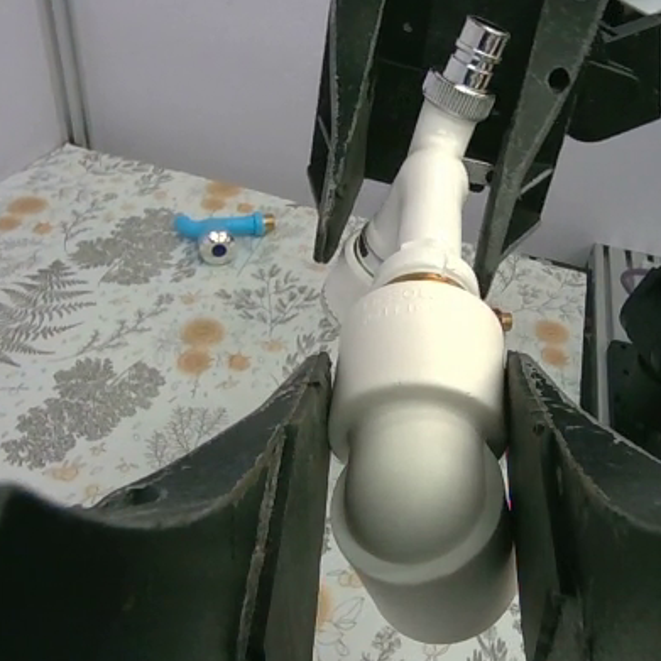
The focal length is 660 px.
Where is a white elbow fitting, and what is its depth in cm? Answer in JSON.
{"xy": [418, 504], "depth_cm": 11.3}
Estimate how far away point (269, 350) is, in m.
0.621
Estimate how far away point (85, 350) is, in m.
0.584
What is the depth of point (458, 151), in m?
0.212
